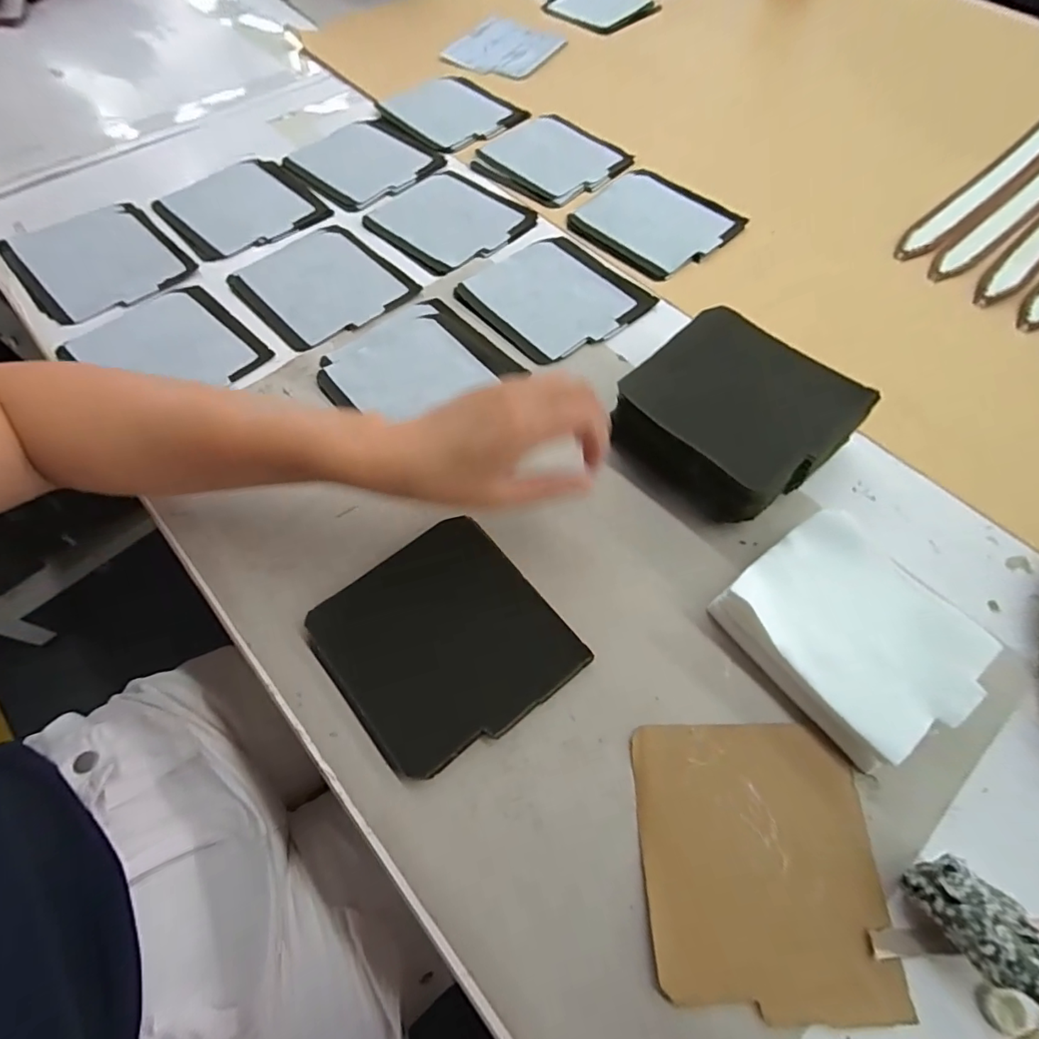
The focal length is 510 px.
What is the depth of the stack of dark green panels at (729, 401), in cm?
38.8
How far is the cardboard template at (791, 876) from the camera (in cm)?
28.0
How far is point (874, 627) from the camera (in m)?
0.30
